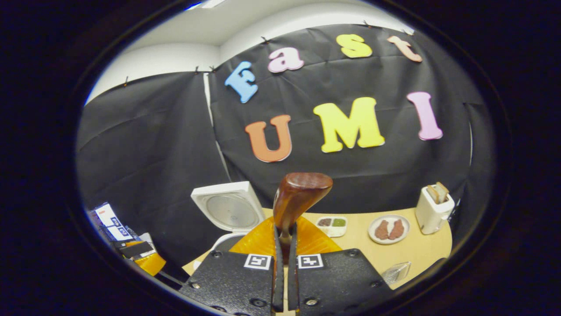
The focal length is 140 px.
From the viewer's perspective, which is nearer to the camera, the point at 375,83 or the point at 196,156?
the point at 375,83

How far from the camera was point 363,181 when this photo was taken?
68.3 cm

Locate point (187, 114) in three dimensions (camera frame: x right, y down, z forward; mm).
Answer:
(-791, -443, 915)

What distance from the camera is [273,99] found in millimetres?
797

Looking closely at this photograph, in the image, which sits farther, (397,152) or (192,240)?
(192,240)

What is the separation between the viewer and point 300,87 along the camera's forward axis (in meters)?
0.72

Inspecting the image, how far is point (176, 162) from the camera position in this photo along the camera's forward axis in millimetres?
928

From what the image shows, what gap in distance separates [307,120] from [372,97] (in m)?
0.41

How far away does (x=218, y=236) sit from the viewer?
101.9cm

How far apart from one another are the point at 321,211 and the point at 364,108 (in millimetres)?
748

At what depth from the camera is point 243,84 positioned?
0.82m

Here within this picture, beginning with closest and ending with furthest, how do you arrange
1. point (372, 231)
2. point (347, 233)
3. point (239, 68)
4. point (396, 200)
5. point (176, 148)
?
point (372, 231) → point (347, 233) → point (396, 200) → point (239, 68) → point (176, 148)

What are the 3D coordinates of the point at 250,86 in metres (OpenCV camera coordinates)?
(-0.214, -0.573, 0.808)

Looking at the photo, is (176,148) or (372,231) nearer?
(372,231)

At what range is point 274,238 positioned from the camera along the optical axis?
0.09 metres

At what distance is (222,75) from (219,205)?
104.5 cm

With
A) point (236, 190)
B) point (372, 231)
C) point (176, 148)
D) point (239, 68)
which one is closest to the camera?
point (236, 190)

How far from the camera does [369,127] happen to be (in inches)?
24.59

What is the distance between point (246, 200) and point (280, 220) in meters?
0.30

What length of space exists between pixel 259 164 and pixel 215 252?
2.848 ft

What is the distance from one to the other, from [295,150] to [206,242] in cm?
116.3

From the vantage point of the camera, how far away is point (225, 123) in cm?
89.9

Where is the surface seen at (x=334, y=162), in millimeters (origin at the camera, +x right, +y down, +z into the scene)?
(292, 9, 747)
